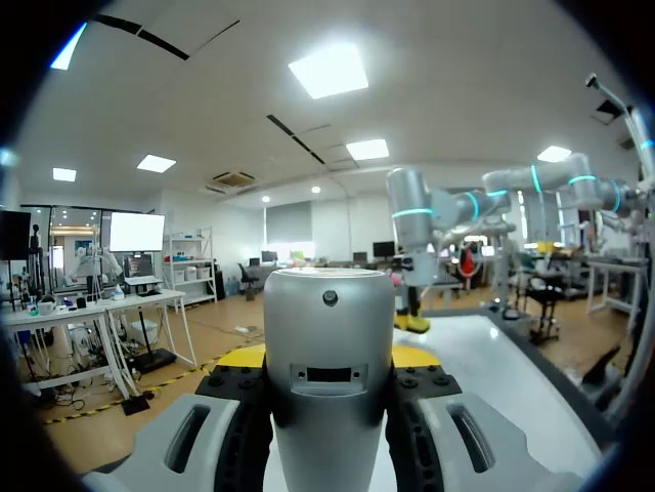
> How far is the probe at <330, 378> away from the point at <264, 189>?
They're about 16.3 feet apart.
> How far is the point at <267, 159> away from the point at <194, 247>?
They're about 9.2 feet apart.
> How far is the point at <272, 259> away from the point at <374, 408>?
They're about 19.2 feet apart.
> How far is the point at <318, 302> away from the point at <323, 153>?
They're about 11.8 feet apart.
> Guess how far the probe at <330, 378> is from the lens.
Somewhere near 0.2 feet.
